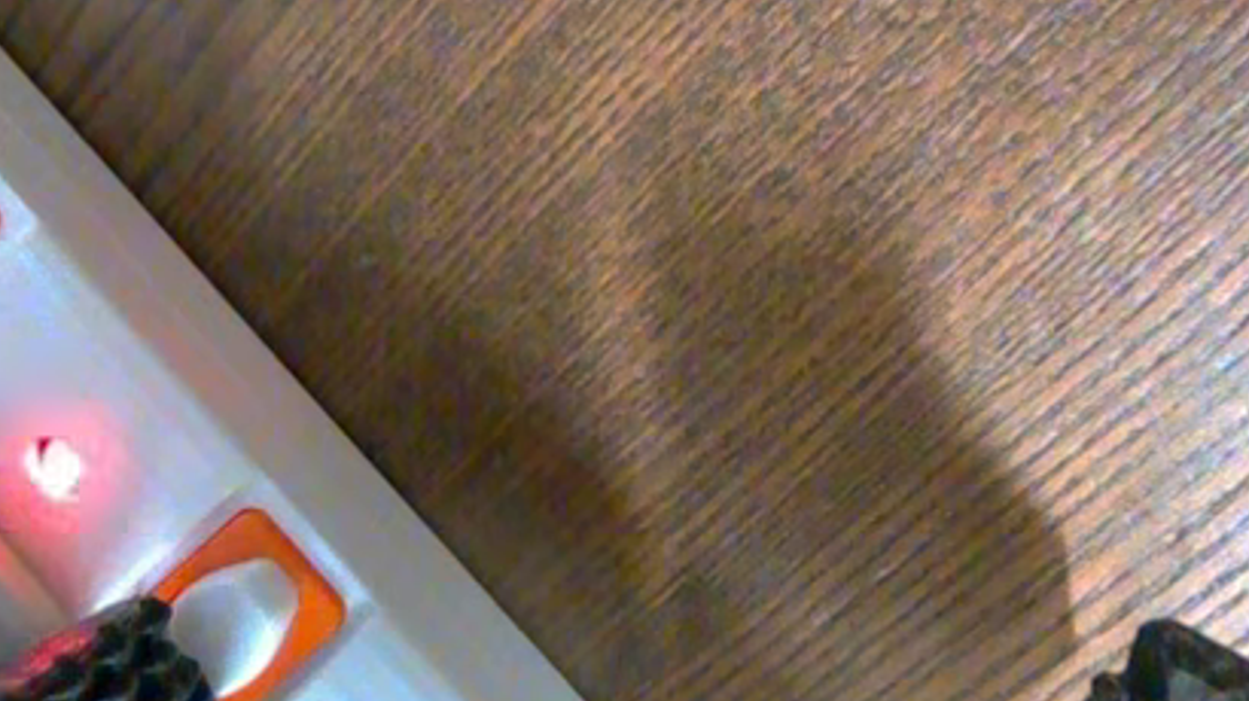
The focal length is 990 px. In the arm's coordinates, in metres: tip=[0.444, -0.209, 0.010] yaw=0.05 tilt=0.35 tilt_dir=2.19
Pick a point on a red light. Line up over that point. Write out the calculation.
Red light: pixel (50, 458)
Spot straight below the gripper: (687, 578)
Gap right in the image ≈ -0.061 m
Gap up in the image ≈ 0.017 m
Image right, in the arm's axes = (cos(yaw), sin(yaw)) = (cos(0.05), sin(0.05)) = (0.999, 0.050)
Image up, in the arm's axes = (-sin(yaw), cos(yaw)) = (-0.050, 0.999)
Move = gap right × image right + gap up × image up = -0.061 × (0.999, 0.050) + 0.017 × (-0.050, 0.999) = (-0.062, 0.014) m
New position = tip + move = (0.444, -0.209) + (-0.062, 0.014) = (0.382, -0.195) m
Distance to move = √((-0.062)² + 0.014²) = 0.064 m
Lined up to begin with (within 0.02 m)? 0.064 ≥ 0.02, so no
